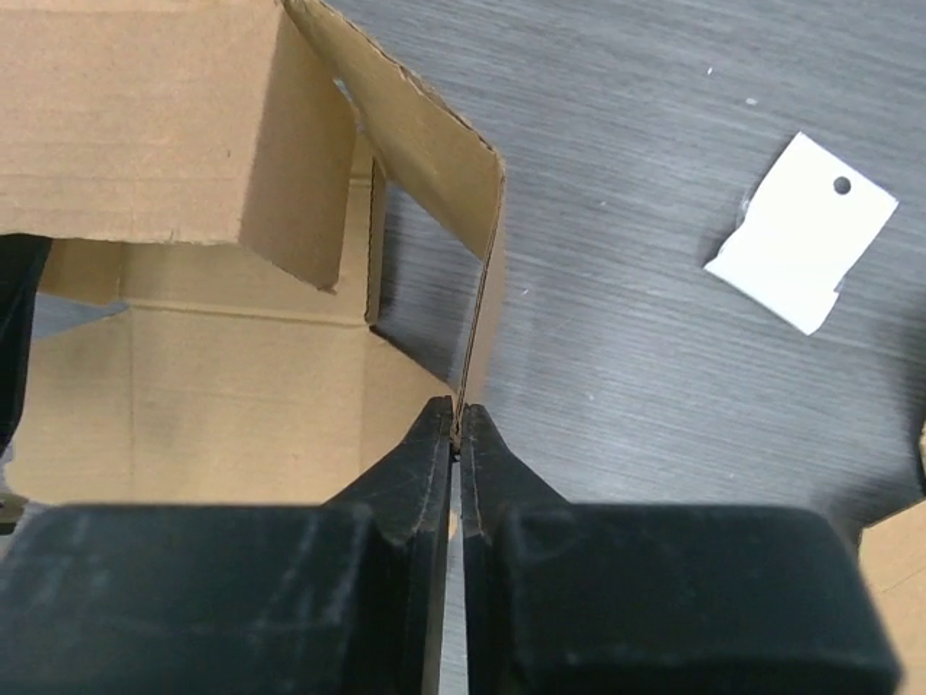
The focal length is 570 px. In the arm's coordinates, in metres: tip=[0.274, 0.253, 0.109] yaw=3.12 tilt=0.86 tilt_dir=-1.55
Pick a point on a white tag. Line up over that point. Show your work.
White tag: at (815, 216)
Going straight down, the gripper lands at: (467, 385)
Error right in the picture ≈ 0.144 m
Error up in the picture ≈ 0.072 m
Picture right, in the arm's axes = (cos(yaw), sin(yaw)) = (cos(3.12), sin(3.12)) = (-1.000, 0.022)
Picture up, in the arm's axes = (-sin(yaw), cos(yaw)) = (-0.022, -1.000)
Move = error right × picture right + error up × picture up = 0.144 × (-1.000, 0.022) + 0.072 × (-0.022, -1.000) = (-0.146, -0.069) m
Goal = tip + move = (0.274, 0.253) + (-0.146, -0.069) = (0.128, 0.184) m
Distance to move = √((-0.146)² + (-0.069)²) = 0.161 m
Lined up already (within 0.02 m)? 0.161 ≥ 0.02, so no
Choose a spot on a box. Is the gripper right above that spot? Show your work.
Box: at (200, 177)
Going straight down, the gripper lands at: (467, 385)
Error right in the picture ≈ -0.053 m
Error up in the picture ≈ 0.054 m
Picture right, in the arm's axes = (cos(yaw), sin(yaw)) = (cos(3.12), sin(3.12)) = (-1.000, 0.022)
Picture up, in the arm's axes = (-sin(yaw), cos(yaw)) = (-0.022, -1.000)
Move = error right × picture right + error up × picture up = -0.053 × (-1.000, 0.022) + 0.054 × (-0.022, -1.000) = (0.052, -0.055) m
Goal = tip + move = (0.274, 0.253) + (0.052, -0.055) = (0.326, 0.198) m
Distance to move = √(0.052² + (-0.055)²) = 0.076 m
Lined up (within 0.02 m)? 0.076 ≥ 0.02, so no
